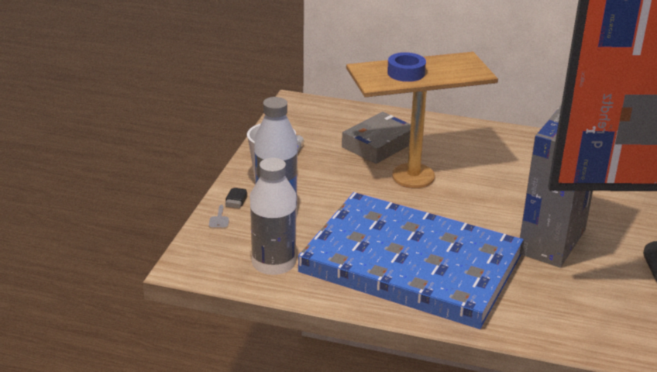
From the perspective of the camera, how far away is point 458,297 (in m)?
1.14

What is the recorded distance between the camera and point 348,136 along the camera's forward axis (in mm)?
1455

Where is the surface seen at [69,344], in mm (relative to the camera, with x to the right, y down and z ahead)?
(-545, 333, 2093)

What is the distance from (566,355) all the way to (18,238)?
165.8 cm

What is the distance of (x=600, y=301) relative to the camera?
118.2cm

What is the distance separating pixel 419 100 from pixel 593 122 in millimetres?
307

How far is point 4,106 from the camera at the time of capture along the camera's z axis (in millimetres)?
2976

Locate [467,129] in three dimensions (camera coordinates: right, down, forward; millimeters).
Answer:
(214, -88, 1531)

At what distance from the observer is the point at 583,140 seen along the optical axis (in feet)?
3.57

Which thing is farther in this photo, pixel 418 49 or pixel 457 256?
pixel 418 49

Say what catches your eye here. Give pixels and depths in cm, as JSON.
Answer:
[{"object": "key", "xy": [219, 220], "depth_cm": 130.4}]

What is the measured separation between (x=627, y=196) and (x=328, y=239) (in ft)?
1.45

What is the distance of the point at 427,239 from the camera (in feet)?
4.06

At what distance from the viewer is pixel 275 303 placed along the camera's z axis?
3.828ft

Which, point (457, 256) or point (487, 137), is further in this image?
point (487, 137)

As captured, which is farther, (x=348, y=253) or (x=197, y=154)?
(x=197, y=154)

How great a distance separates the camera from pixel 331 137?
4.923 ft

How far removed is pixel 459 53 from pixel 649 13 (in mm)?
385
